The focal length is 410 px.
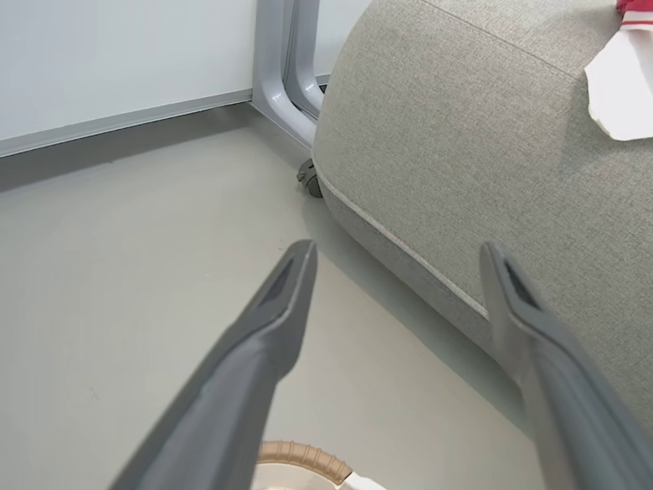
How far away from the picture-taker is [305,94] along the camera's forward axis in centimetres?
67.9

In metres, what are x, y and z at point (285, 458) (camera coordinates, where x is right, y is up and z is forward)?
(-0.022, -0.123, 0.243)

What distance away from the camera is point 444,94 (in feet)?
1.066

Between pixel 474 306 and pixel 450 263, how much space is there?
49mm

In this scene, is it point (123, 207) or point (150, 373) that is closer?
point (150, 373)

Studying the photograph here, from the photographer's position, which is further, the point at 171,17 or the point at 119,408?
the point at 171,17

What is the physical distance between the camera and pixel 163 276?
486 millimetres

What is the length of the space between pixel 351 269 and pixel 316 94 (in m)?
0.327

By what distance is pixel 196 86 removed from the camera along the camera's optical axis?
58.4 cm

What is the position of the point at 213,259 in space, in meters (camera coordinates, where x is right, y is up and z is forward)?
(-0.132, -0.016, 0.514)

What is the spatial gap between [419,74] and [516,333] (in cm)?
30.8

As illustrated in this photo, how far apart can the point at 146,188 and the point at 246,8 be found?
0.894 feet

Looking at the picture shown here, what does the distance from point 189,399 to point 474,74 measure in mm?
320

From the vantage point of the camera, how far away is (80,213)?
0.525 metres

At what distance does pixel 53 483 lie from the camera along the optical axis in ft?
1.119

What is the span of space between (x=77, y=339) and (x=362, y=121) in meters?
0.341

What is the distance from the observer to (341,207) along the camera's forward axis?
471 mm

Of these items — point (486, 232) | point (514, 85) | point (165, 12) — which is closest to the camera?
point (514, 85)

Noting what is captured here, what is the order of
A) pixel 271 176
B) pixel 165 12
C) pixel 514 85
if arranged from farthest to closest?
pixel 271 176, pixel 165 12, pixel 514 85

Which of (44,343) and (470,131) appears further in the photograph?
(44,343)

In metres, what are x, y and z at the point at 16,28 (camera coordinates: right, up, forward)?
(-0.292, 0.206, 0.412)

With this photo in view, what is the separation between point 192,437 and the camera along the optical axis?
0.063 meters

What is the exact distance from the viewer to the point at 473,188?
33.0 centimetres
